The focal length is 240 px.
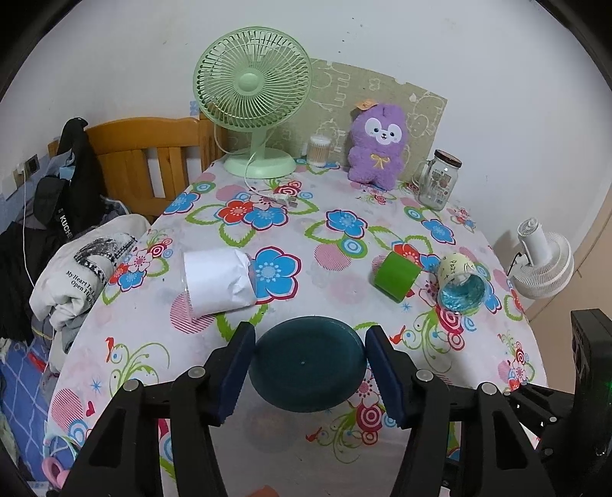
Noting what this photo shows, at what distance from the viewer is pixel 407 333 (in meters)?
0.265

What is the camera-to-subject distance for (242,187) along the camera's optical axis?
449 millimetres

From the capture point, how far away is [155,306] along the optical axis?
235 mm

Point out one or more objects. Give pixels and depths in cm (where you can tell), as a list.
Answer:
- dark teal cup [306,369]
- green fan [252,99]: 32.8 cm
- wooden chair [140,135]: 50.6 cm
- paper-wrapped cup [217,281]: 20.8 cm

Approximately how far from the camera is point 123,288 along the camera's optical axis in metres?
0.240

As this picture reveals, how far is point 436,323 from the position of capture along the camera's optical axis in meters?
0.281

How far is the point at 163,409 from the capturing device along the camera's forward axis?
58mm

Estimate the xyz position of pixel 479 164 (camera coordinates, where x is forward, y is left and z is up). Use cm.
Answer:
(53.9, -53.3, 32.0)

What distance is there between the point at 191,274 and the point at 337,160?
1.798 feet

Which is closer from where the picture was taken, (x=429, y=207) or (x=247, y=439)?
(x=247, y=439)

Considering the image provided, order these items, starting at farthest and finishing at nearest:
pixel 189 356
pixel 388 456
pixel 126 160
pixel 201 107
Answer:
pixel 126 160, pixel 201 107, pixel 189 356, pixel 388 456

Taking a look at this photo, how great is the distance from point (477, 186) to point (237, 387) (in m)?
0.834

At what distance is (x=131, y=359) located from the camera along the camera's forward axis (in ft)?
0.604

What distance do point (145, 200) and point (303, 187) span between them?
0.630m

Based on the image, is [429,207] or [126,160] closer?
[429,207]

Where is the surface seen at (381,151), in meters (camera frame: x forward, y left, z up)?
(0.481, -0.171, 0.269)

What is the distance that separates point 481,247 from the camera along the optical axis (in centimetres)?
45.0

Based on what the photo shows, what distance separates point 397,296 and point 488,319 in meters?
0.188
